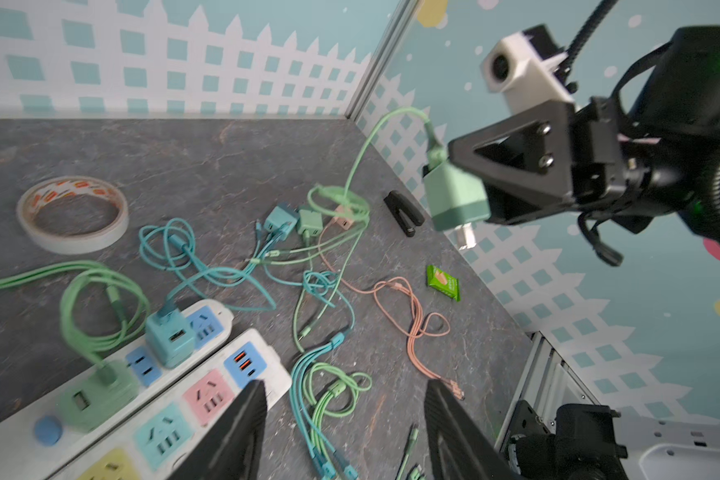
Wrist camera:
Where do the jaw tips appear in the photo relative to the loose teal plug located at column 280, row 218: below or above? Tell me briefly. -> The jaw tips appear below the loose teal plug located at column 280, row 218 in the photo.
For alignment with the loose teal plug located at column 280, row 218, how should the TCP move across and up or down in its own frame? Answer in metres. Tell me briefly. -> The gripper should go 0.095 metres left and 0.079 metres down.
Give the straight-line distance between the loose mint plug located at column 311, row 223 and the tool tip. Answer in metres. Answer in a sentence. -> Right now, the loose mint plug located at column 311, row 223 is 0.377 metres from the gripper tips.
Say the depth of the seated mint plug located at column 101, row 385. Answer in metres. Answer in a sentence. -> The seated mint plug located at column 101, row 385 has a depth from the camera of 0.202 metres.
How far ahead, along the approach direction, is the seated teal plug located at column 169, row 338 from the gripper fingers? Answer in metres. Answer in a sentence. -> Along the gripper's pointing direction, the seated teal plug located at column 169, row 338 lies ahead of the fingertips by 0.115 metres.
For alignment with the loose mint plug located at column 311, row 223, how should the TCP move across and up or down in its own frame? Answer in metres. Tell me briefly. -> Shift 0.050 metres left and 0.096 metres down.
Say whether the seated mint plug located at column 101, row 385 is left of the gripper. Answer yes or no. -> yes
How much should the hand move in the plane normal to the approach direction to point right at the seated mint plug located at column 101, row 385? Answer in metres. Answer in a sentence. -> It's 0.176 metres left and 0.092 metres down in the gripper's frame.
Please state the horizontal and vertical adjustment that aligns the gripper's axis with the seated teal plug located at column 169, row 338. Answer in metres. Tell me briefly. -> Move 0.149 metres left and 0.090 metres down.
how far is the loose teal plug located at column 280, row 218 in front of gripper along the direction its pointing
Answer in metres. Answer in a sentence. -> In the gripper's forward direction, the gap from the tips to the loose teal plug located at column 280, row 218 measures 0.339 metres.
